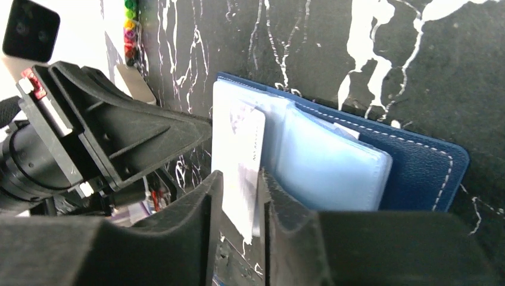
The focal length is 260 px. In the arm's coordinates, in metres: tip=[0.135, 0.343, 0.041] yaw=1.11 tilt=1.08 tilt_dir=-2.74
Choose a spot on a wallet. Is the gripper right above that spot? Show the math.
Wallet: at (430, 160)
Spot straight below the gripper: (253, 172)
Offset right in the image ≈ 0.085 m
Offset up in the image ≈ 0.027 m
Image right, in the arm's axes = (cos(yaw), sin(yaw)) = (cos(1.11), sin(1.11)) = (0.445, 0.896)
Image up, in the arm's axes = (-sin(yaw), cos(yaw)) = (-0.896, 0.445)
Move = offset right × image right + offset up × image up = 0.085 × (0.445, 0.896) + 0.027 × (-0.896, 0.445) = (0.014, 0.088) m
New position = tip + move = (0.135, 0.343) + (0.014, 0.088) = (0.149, 0.431) m
Distance to move = √(0.014² + 0.088²) = 0.089 m
Lined up (within 0.02 m)? 0.089 ≥ 0.02, so no
